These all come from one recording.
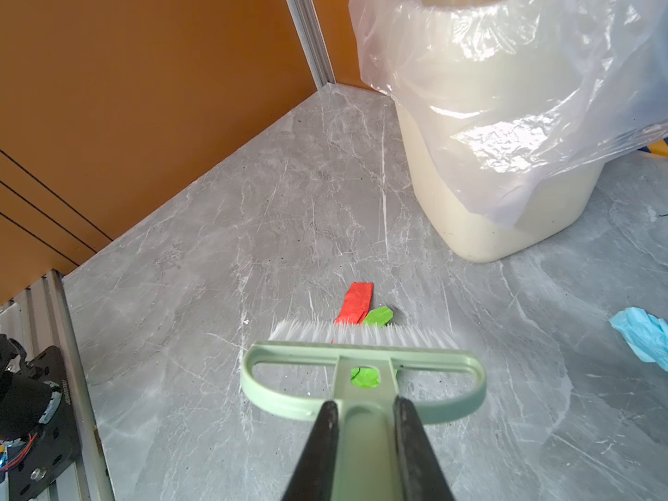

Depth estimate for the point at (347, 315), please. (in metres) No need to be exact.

About 0.37 metres.

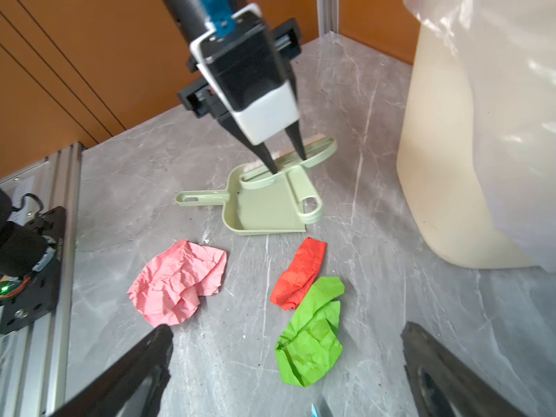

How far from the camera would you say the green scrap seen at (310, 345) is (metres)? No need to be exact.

0.23 metres from the camera.

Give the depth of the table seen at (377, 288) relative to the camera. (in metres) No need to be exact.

0.26 metres or so.

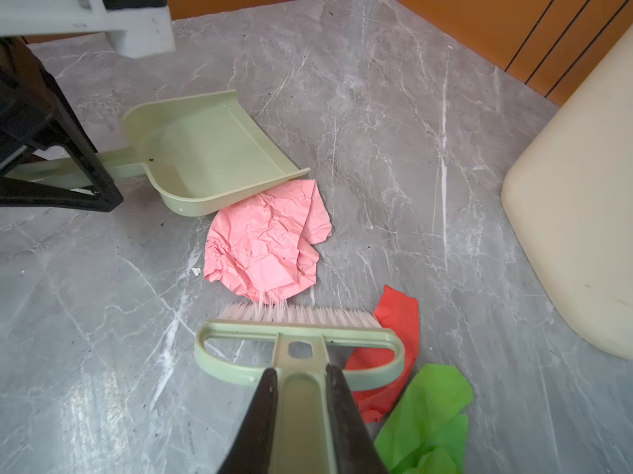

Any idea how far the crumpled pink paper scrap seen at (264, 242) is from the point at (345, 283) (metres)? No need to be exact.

roughly 0.07 metres

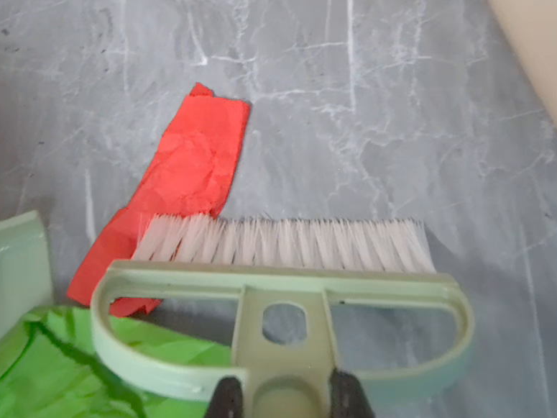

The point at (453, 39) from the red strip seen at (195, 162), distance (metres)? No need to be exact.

The distance is about 0.13 metres.

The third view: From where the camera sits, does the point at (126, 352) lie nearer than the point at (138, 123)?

yes

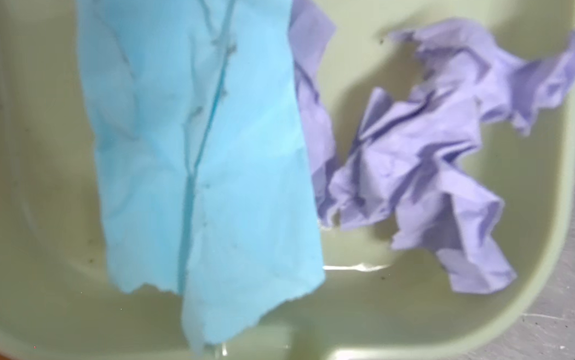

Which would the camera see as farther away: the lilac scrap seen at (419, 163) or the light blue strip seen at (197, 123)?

Farther: the lilac scrap

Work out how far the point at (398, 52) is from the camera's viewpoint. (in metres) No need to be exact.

0.10 metres.

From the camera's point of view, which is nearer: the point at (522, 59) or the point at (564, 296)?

The point at (522, 59), it seems.

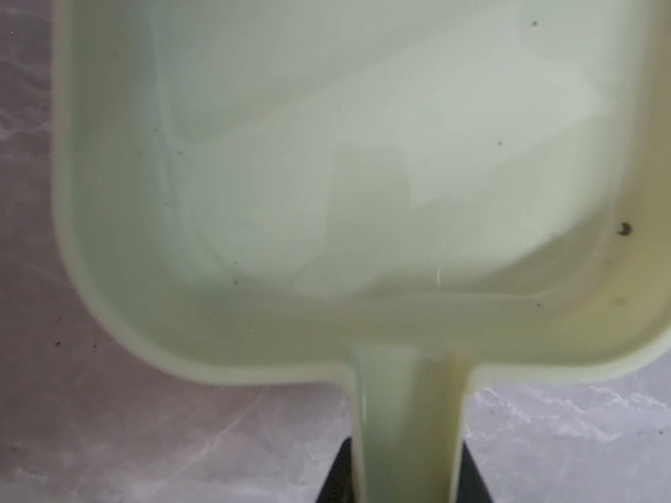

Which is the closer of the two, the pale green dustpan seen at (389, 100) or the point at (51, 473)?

The pale green dustpan seen at (389, 100).

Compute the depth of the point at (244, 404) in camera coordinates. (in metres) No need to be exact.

That's 0.14 metres.

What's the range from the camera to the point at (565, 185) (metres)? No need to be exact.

Depth: 0.08 metres.

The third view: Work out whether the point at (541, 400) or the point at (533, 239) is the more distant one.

The point at (533, 239), I'd say.

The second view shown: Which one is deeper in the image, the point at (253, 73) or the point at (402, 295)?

Looks like the point at (402, 295).

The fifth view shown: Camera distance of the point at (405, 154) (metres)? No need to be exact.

Maybe 0.09 metres.

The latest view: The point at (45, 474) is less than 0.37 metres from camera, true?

yes

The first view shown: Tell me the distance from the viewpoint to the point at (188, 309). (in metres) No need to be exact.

Approximately 0.49 metres.

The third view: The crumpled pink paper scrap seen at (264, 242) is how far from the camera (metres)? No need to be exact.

Somewhere near 0.21 metres.

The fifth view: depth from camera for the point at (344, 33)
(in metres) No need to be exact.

Around 0.10 metres.

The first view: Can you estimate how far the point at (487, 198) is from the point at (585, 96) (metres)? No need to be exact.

About 0.09 metres apart.

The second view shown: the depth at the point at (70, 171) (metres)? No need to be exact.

0.53 metres.

